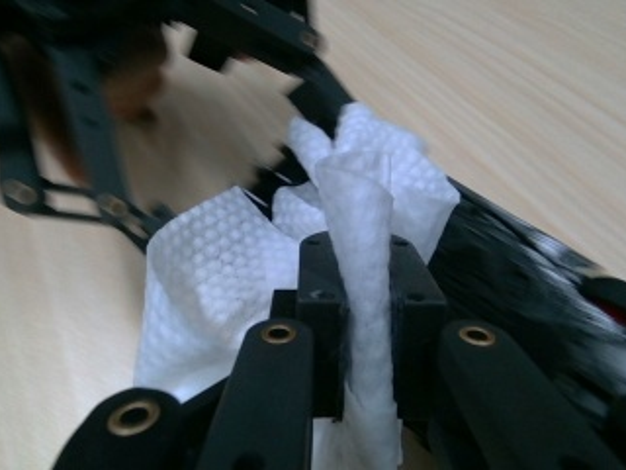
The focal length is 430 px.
In camera coordinates, the white wipe located at 357,243 has a depth of 8.4 cm.
In this photo, of the spot at 562,51 and the spot at 261,249, the more distant one is the spot at 562,51.
The scene depth at the spot at 94,277 is 15.7 cm.
The distance from the camera to the spot at 102,386 is 13.4 cm.
